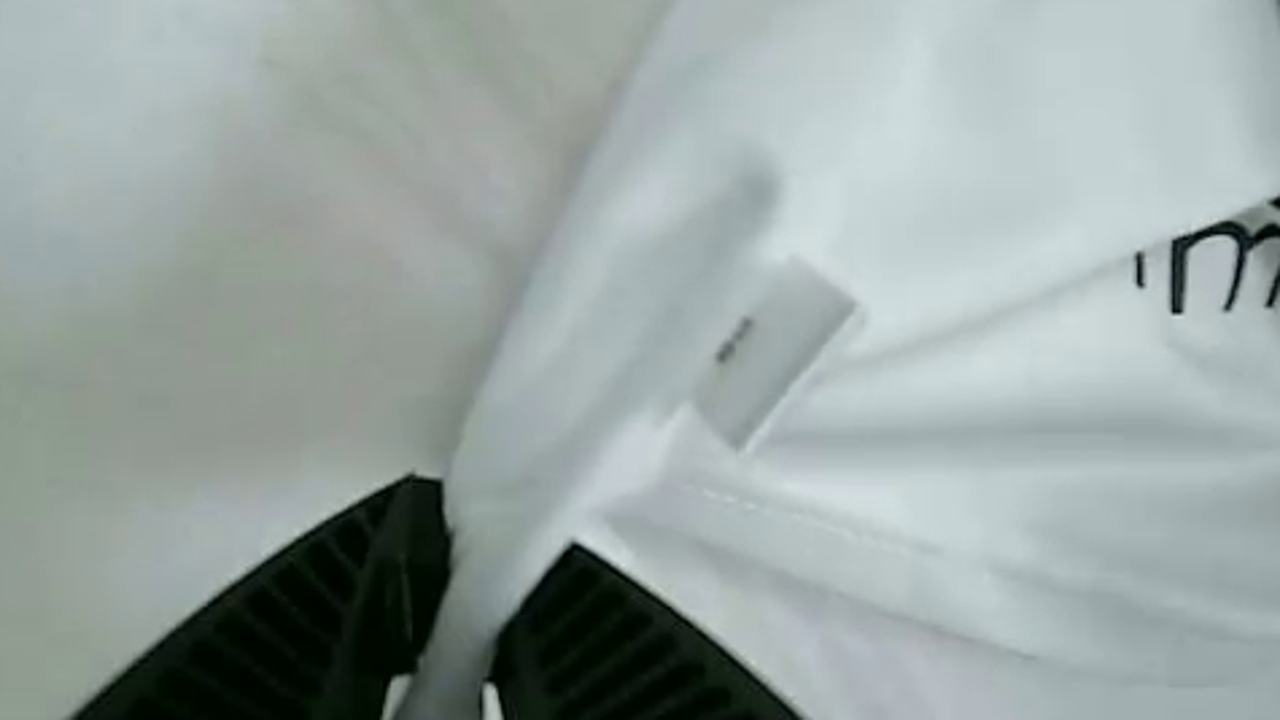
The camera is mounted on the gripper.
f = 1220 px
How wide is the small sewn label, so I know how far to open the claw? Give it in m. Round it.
0.01 m
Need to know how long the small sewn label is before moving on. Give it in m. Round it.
0.02 m
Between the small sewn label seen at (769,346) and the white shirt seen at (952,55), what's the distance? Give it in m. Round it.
0.04 m
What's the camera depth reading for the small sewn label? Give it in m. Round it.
0.15 m
